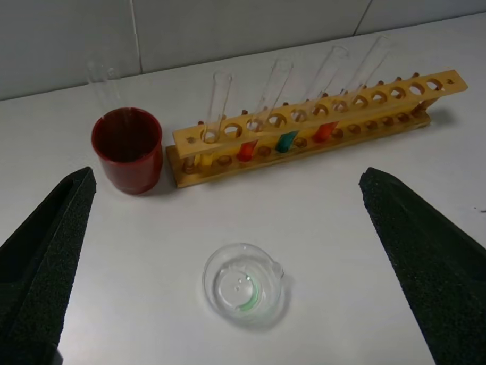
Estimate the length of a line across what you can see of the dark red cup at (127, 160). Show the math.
True size ≈ 10.9 cm
Opposite edges: (125, 107), (129, 193)
Size in the image = √((129 − 125)² + (193 − 107)²) = 86 px
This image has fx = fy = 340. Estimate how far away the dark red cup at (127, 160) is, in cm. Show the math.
Distance = focal length × true size / size in the image = 340 × 10.9 / 86 = 43.1 cm
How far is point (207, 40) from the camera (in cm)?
54.1
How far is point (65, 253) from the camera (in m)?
0.095
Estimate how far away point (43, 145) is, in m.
0.494
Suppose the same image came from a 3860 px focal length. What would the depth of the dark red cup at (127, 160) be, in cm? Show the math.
Distance = focal length × true size / size in the image = 3860 × 10.9 / 86 = 489.2 cm
